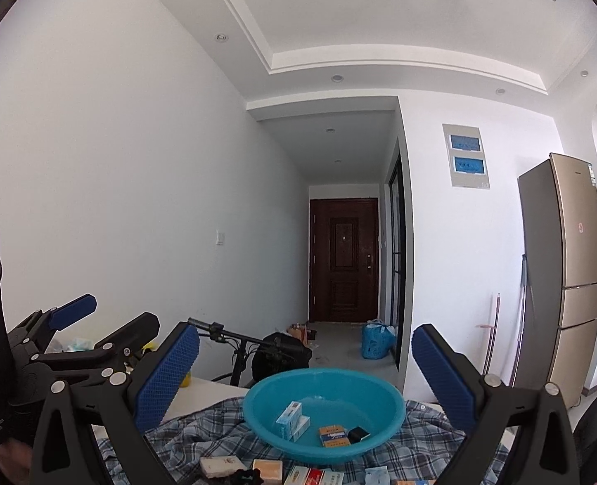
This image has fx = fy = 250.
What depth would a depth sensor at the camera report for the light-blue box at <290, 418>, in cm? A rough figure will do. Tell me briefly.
41 cm.
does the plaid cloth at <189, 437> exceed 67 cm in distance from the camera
No.
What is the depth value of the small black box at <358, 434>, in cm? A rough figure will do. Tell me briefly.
About 41 cm from the camera.
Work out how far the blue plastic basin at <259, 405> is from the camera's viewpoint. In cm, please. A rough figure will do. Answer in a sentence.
The camera is 48 cm from the blue plastic basin at <259, 405>.
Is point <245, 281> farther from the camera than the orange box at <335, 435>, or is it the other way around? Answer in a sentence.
Point <245, 281> is further.
